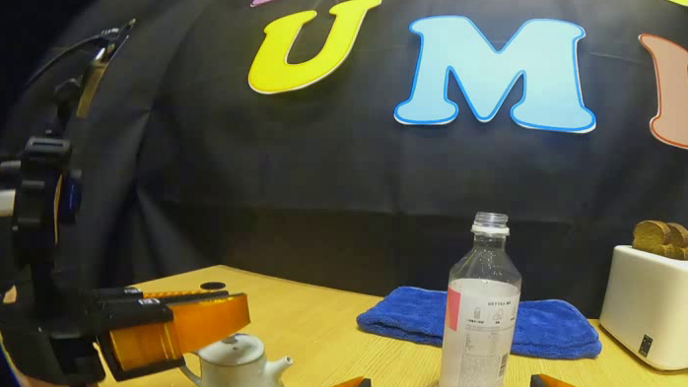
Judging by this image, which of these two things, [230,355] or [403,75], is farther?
[403,75]

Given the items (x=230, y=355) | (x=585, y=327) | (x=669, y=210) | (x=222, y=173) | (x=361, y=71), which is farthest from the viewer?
(x=222, y=173)

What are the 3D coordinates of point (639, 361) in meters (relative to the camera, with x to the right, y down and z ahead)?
(0.363, 0.239, 0.206)

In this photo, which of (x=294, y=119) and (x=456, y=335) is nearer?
(x=456, y=335)

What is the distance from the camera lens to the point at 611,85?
0.39 metres

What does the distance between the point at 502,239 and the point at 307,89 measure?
572 millimetres

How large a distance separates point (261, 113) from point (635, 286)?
80.7 cm

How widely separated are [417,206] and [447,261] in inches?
4.79

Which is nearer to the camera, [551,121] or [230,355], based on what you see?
[230,355]

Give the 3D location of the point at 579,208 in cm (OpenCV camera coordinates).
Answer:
(37.6, 1.3, 40.5)

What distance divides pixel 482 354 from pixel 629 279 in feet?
1.01

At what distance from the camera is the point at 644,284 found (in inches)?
9.55

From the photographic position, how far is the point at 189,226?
2.555ft

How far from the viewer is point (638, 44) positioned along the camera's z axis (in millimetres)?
364

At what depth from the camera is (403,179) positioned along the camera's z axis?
21.25 inches

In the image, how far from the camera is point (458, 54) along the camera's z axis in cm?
52.1

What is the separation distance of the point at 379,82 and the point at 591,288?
0.59 meters

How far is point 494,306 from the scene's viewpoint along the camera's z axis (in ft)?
0.61

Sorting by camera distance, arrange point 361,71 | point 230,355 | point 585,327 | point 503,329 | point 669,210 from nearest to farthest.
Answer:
point 503,329 < point 230,355 < point 585,327 < point 669,210 < point 361,71

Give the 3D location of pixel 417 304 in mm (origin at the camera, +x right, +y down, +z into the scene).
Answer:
(108, 195, 446)

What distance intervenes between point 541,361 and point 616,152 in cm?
41.6

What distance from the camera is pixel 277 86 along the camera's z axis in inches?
26.72

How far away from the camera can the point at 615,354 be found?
0.24 m
